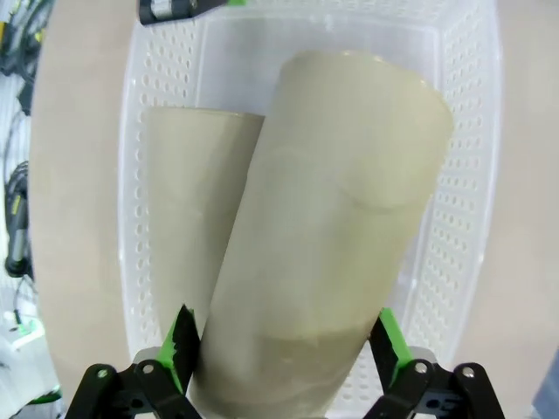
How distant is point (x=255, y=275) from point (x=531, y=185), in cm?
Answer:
23.6 cm.
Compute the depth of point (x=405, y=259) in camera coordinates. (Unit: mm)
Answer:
229 mm.
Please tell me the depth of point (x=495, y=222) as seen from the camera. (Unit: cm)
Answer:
21.1 cm.
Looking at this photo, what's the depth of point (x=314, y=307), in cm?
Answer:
9.7 cm.
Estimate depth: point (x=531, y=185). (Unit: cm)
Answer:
20.0 cm.
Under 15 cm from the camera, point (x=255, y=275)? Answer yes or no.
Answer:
Yes.
